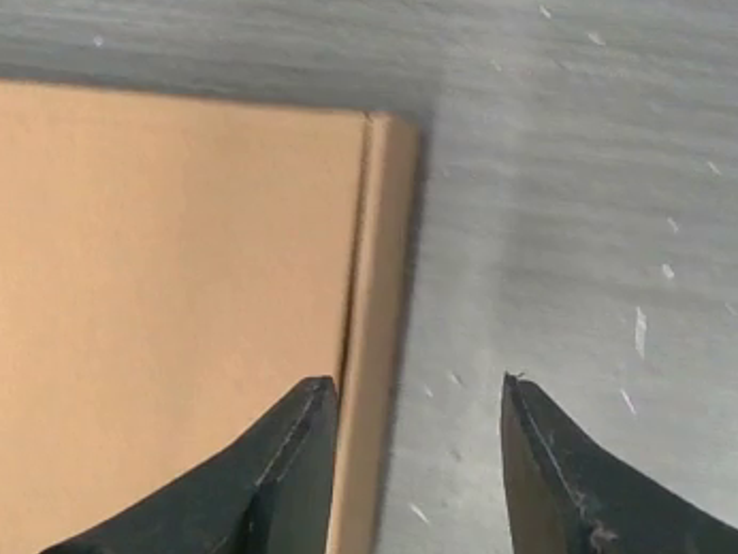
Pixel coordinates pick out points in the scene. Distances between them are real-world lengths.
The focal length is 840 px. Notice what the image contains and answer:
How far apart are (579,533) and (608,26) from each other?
0.265 meters

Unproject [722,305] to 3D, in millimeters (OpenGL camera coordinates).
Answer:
(131, -11, -302)

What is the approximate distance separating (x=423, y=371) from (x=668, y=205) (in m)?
0.114

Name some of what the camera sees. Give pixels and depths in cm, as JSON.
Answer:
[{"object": "box", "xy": [54, 305], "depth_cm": 30.3}]

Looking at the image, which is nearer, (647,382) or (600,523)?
(600,523)

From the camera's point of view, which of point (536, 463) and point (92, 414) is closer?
point (536, 463)

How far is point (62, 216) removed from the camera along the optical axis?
0.299 metres

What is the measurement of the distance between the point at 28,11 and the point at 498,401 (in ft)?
0.844

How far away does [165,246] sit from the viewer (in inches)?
11.41

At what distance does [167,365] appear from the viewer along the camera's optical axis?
29.3cm

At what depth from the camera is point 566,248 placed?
0.316 m

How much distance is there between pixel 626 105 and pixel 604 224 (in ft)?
0.147

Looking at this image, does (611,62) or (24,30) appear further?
(24,30)

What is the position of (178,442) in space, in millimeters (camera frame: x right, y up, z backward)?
(-66, -57, -294)

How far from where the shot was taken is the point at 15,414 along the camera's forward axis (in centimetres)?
31.0

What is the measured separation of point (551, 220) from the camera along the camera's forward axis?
0.316m

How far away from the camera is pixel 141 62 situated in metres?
0.355

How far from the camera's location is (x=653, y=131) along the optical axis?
0.999 ft
